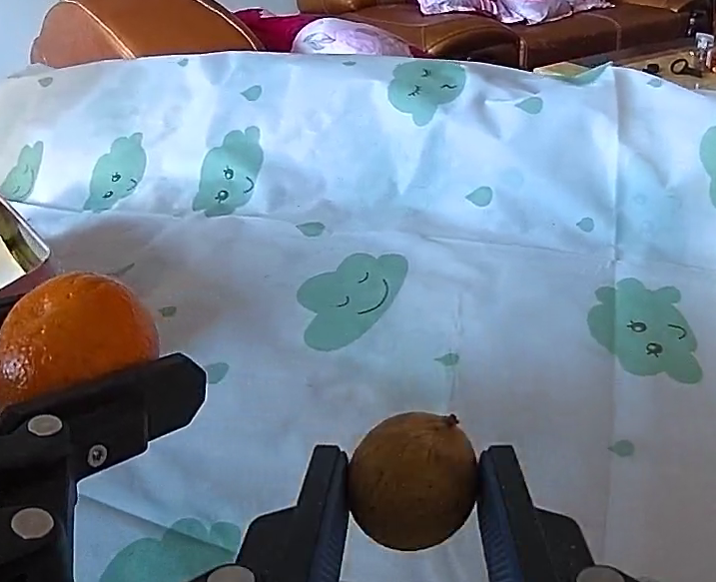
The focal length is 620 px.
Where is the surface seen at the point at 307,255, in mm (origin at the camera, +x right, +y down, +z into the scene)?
(-25, -17, 297)

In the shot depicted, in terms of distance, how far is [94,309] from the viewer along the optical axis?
13.3cm

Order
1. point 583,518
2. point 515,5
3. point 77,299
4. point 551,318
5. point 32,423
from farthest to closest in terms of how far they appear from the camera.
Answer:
1. point 515,5
2. point 551,318
3. point 583,518
4. point 77,299
5. point 32,423

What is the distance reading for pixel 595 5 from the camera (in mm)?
2603

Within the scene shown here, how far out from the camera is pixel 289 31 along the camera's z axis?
1403 millimetres

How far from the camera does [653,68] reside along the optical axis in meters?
1.546

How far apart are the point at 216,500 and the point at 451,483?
10.2cm

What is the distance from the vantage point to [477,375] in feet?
0.708

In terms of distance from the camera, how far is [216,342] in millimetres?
246

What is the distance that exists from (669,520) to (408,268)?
160mm

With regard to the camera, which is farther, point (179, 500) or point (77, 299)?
point (179, 500)

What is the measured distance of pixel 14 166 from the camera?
0.413 metres

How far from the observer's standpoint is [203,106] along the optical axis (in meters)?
0.375

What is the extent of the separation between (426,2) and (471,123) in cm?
215.4

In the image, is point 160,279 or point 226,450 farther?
point 160,279

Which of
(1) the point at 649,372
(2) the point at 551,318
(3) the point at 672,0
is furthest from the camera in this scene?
(3) the point at 672,0

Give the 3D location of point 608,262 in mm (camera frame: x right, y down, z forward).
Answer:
(115, -14, 266)

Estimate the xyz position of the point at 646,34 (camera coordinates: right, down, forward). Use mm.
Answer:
(1363, -1252, 2532)

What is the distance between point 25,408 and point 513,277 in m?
0.208

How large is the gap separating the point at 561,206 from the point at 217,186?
0.196 m

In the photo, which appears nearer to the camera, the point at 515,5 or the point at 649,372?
the point at 649,372

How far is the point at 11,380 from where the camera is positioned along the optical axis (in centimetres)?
12.6
